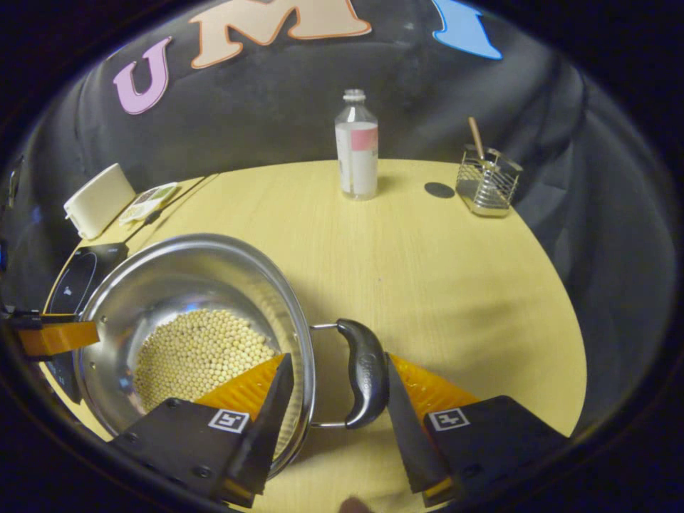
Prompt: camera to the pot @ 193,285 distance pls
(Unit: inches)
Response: The camera is 8.3 inches from the pot @ 193,285.

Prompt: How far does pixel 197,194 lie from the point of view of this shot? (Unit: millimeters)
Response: 436 millimeters, roughly.

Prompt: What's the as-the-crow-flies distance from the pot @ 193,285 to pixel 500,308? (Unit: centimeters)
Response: Somewhere around 34.1 centimeters.

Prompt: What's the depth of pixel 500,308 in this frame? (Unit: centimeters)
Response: I'd say 20.3 centimeters.

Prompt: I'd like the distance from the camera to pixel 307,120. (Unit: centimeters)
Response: It's 39.6 centimeters away.

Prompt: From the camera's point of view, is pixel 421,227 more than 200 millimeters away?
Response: Yes

